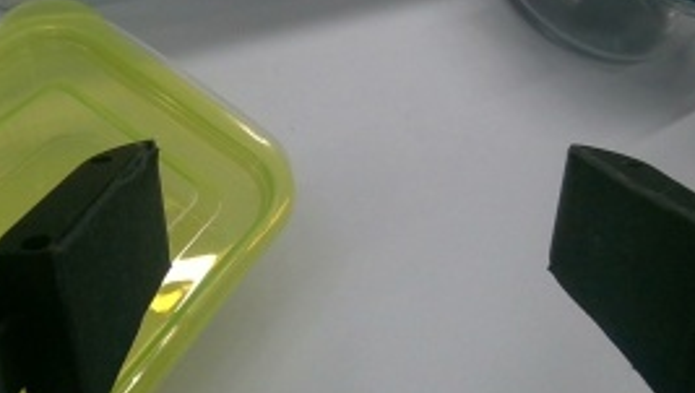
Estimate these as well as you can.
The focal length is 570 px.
Depth estimate for the yellow-green lid at (x=16, y=180), please. Roughly is fine. Around 20 centimetres.
Compared to point (x=6, y=58), how much farther from the lens is point (x=498, y=147)? Roughly is fine. Around 10 centimetres.
Which one's nearer, point (x=100, y=308) or point (x=451, y=115)? Point (x=100, y=308).
Say the depth of point (x=63, y=305). Roughly is fine. Around 7 centimetres.
distance from the yellow-green lid at (x=16, y=180) to point (x=555, y=303)? Roughly is fine. Around 22 centimetres.
